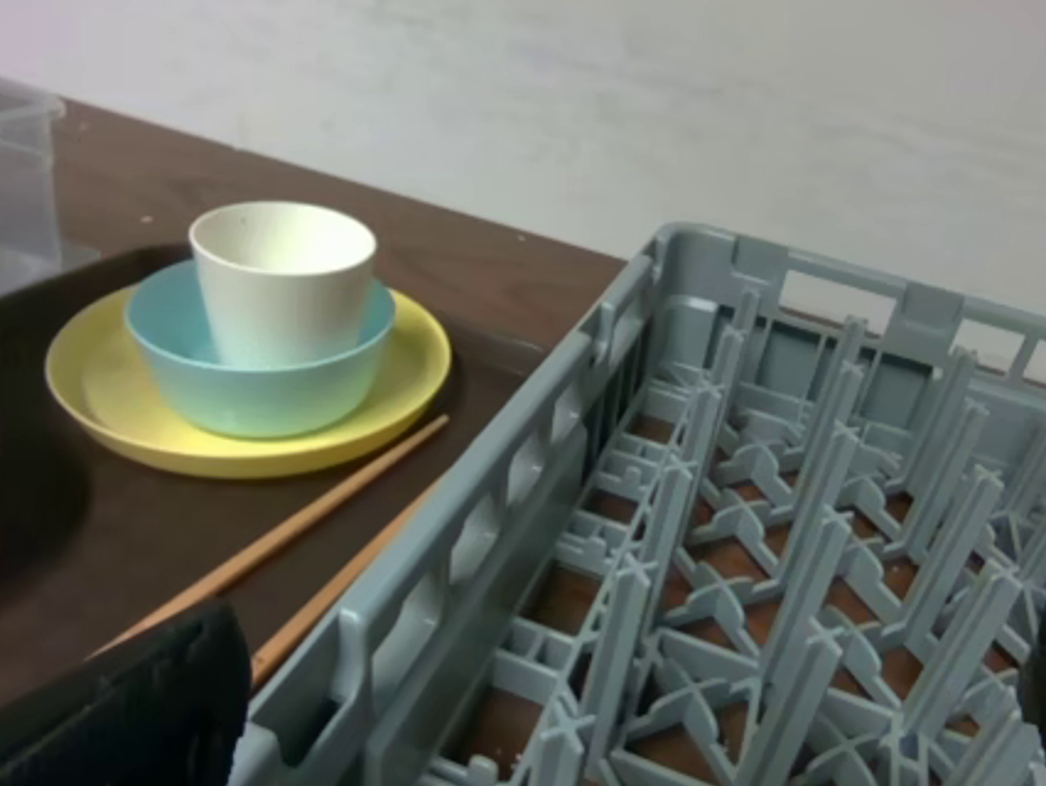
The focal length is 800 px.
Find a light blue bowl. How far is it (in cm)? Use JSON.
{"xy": [246, 401], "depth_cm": 34.5}
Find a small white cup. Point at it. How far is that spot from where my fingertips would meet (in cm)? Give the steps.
Where the fingertips would meet: at (622, 668), depth ≈ 9.5 cm
Small white cup: at (313, 246), depth ≈ 37.3 cm
Ahead = object depth − fingertip depth = 37.3 − 9.5 = 27.8 cm
Right of the fingertips ≈ -14.6 cm
Down from the fingertips ≈ -9.5 cm
Total distance = √(ahead² + right² + down²) = √(27.8² + (-14.6)² + (-9.5)²) = 32.8 cm
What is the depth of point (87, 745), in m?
0.069
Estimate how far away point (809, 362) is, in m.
0.452
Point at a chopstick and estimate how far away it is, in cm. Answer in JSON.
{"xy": [224, 575], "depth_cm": 29.5}
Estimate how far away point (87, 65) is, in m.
0.720
